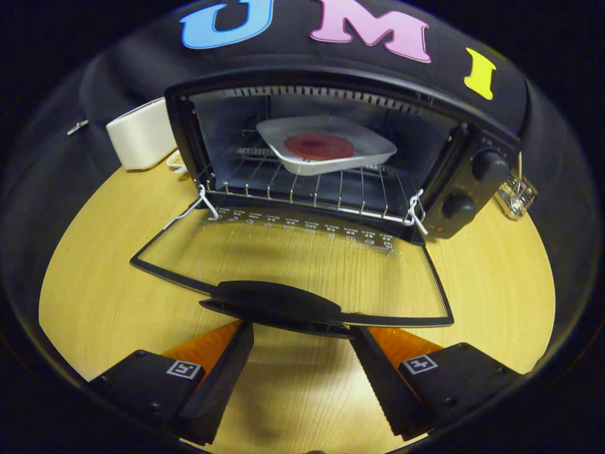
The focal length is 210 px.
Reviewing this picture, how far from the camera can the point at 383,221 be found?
213 millimetres

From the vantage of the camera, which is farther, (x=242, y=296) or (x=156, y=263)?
(x=156, y=263)

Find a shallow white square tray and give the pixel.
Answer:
[327, 145]

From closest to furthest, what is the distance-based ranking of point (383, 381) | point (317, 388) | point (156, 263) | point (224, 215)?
point (383, 381) → point (317, 388) → point (156, 263) → point (224, 215)

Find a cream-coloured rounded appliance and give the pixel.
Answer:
(142,134)

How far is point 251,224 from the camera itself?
0.737ft

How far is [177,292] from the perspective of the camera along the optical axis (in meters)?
0.165

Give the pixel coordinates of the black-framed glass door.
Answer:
(296, 258)

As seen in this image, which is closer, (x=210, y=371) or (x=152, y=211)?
(x=210, y=371)

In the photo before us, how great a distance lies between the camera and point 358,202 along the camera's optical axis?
215mm

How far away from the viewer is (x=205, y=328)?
147mm

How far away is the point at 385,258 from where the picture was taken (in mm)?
205

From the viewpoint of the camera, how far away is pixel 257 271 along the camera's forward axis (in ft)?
0.614

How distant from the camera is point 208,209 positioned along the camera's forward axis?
235 millimetres

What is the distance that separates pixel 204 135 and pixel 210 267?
15.8 centimetres

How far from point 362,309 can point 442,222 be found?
0.494 feet

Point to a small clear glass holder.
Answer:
[515, 192]

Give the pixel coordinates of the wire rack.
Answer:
(296,188)

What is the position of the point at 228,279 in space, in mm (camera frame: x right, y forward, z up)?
(-69, 179, -56)

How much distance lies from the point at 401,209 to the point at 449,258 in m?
0.102

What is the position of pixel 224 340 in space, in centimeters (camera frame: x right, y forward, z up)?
(-5.0, 10.5, -8.2)

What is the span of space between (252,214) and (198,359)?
0.610 ft
